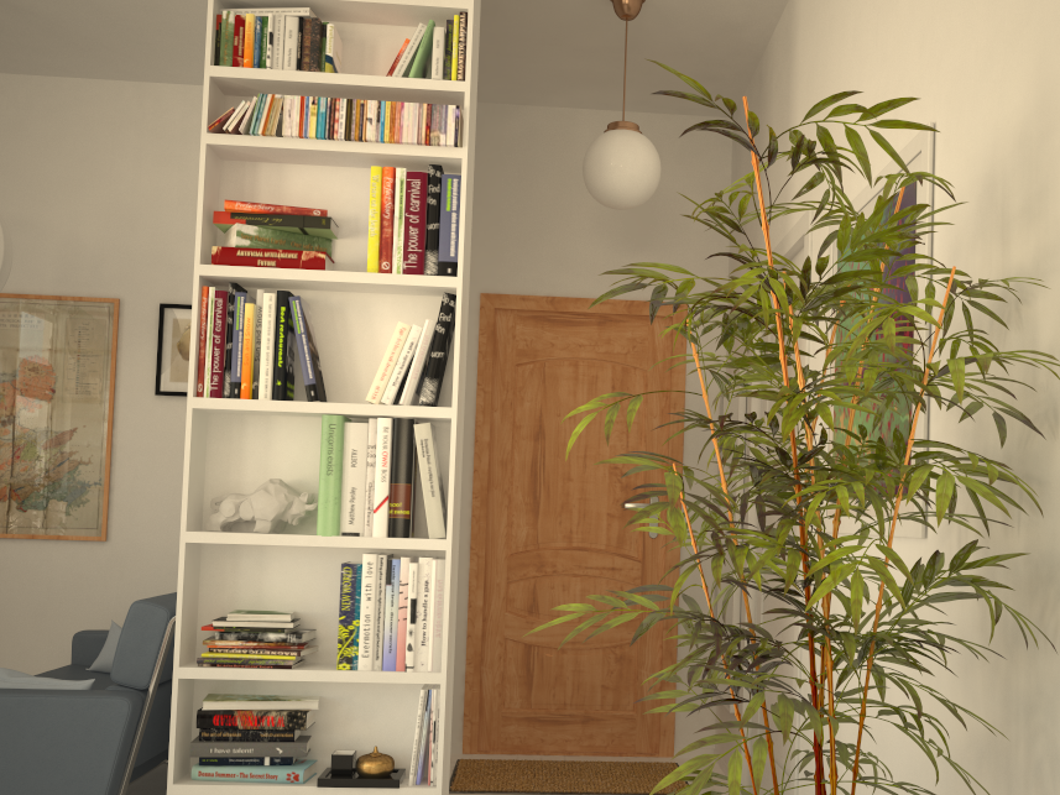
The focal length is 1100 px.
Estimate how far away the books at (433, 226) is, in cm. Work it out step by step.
Edges: (436, 164), (430, 275)
Physical size ≈ 31.4 cm
Apparent size = √((436 - 430)² + (275 - 164)²) = 111 px
Distance from the camera = focal length · physical size / apparent size = 1100 · 31.4 / 111 = 311.2 cm
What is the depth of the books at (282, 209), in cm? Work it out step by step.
Edges: (223, 205), (328, 214)
Physical size ≈ 29.4 cm
Apparent size = √((328 - 223)² + (214 - 205)²) = 105 px
Distance from the camera = focal length · physical size / apparent size = 1100 · 29.4 / 105 = 308.0 cm
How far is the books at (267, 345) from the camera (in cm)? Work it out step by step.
Edges: (270, 292), (265, 399)
Physical size ≈ 29.8 cm
Apparent size = √((270 - 265)² + (399 - 292)²) = 107 px
Distance from the camera = focal length · physical size / apparent size = 1100 · 29.8 / 107 = 306.4 cm
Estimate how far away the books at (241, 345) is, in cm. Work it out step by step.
Edges: (247, 293), (242, 398)
Physical size ≈ 29.2 cm
Apparent size = √((247 - 242)² + (398 - 293)²) = 105 px
Distance from the camera = focal length · physical size / apparent size = 1100 · 29.2 / 105 = 305.9 cm
